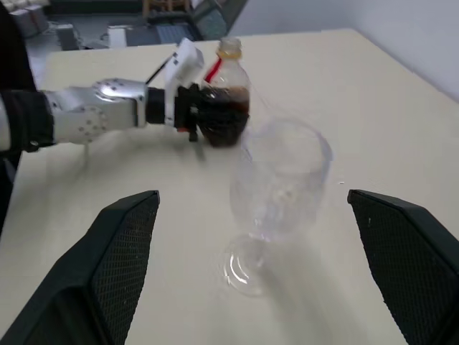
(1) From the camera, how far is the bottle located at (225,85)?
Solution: The depth of the bottle located at (225,85) is 0.382 meters.
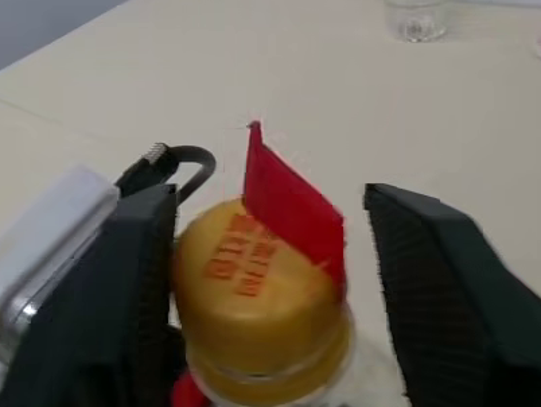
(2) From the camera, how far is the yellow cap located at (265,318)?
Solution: The depth of the yellow cap located at (265,318) is 0.080 meters.
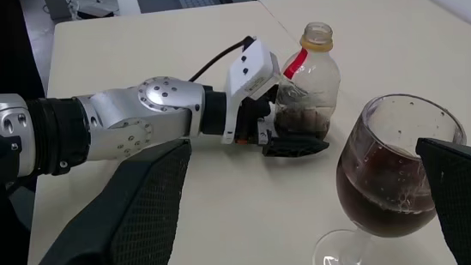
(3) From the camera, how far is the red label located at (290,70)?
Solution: The depth of the red label located at (290,70) is 0.353 meters.
